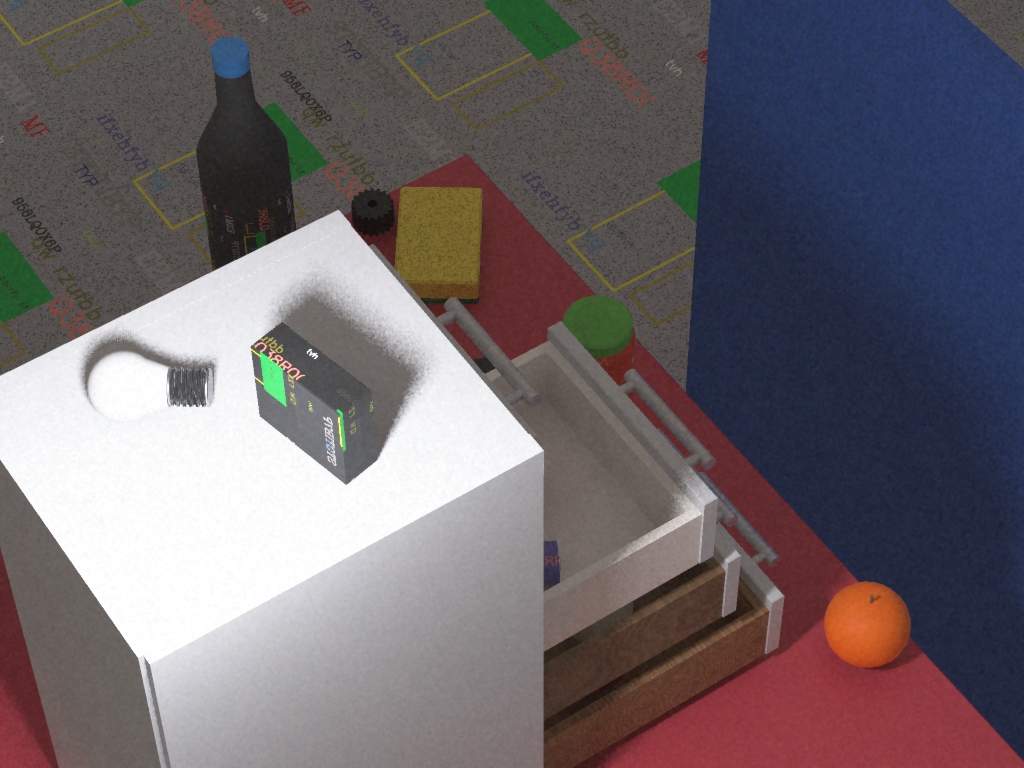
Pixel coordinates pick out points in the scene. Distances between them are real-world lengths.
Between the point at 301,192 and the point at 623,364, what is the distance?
46.41 inches

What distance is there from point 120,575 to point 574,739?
0.53 m

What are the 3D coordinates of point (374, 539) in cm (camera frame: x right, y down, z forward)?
(-8.4, 9.5, 169.9)

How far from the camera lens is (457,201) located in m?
2.48

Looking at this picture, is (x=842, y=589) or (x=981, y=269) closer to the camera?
(x=842, y=589)

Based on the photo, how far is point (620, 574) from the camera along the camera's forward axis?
196.7 centimetres

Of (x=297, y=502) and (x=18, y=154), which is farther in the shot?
(x=18, y=154)

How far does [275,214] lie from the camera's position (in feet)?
7.64

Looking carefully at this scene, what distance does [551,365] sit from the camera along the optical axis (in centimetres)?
207.4

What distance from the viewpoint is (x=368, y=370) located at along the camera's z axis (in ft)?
5.85

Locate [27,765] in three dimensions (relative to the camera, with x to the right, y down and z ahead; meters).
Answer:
(-0.376, 0.296, 2.156)

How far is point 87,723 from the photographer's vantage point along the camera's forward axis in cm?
191.1

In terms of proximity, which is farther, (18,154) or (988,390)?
(18,154)

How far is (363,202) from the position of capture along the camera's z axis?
2.49m

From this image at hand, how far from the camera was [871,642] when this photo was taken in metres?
2.16

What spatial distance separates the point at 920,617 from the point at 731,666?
729mm

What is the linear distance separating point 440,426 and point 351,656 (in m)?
0.16
